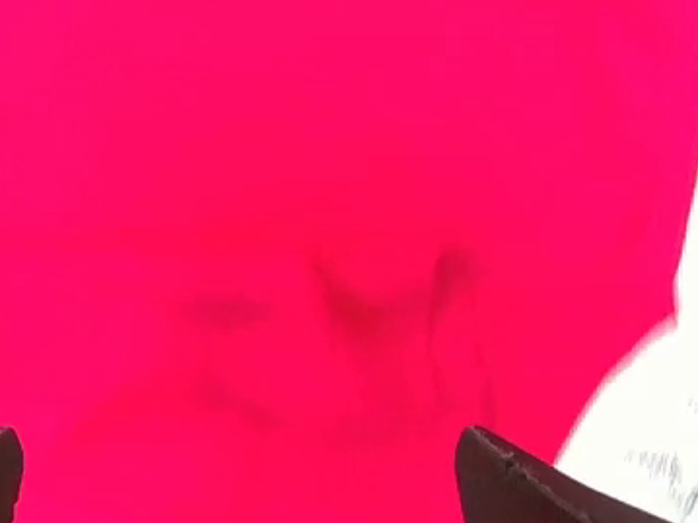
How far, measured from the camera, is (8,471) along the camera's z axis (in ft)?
0.427

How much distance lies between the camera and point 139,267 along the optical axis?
254mm

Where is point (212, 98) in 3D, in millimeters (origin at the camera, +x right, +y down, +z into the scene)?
(-44, -52, 248)

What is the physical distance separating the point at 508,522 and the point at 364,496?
0.148 metres

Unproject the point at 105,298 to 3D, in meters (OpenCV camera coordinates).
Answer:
(-0.084, 0.012, 0.255)

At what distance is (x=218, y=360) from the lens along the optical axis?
0.257 metres

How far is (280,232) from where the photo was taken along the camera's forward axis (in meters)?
0.252

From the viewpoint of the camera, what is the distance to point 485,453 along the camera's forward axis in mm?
133

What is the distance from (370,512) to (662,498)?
9.5 centimetres

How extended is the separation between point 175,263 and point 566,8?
142 mm

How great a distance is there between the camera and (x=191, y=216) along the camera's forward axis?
252mm

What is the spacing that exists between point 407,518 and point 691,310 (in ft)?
0.367

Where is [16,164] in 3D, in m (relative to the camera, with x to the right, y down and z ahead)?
(-0.113, -0.033, 0.251)

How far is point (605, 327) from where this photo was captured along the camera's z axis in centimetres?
25.2

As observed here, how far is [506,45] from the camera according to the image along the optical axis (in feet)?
0.800

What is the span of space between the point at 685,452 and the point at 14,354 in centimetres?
22.9

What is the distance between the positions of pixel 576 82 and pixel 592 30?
0.050 ft

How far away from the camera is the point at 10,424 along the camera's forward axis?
0.859 ft
